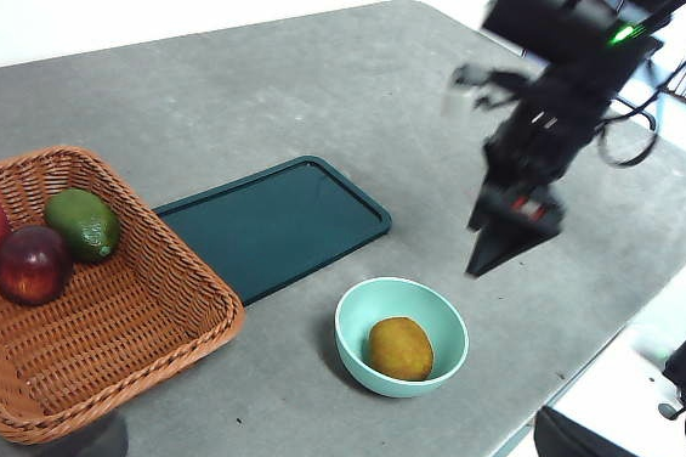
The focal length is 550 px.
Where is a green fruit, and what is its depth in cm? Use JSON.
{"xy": [85, 221], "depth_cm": 49.6}
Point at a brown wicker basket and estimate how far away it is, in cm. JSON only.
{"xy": [119, 329], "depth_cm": 48.6}
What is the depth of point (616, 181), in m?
0.83
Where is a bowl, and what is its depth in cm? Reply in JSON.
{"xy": [355, 347], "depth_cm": 51.4}
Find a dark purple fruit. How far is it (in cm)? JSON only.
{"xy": [32, 260], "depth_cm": 45.2}
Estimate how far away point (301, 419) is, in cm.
46.6
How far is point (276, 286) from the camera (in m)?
0.56
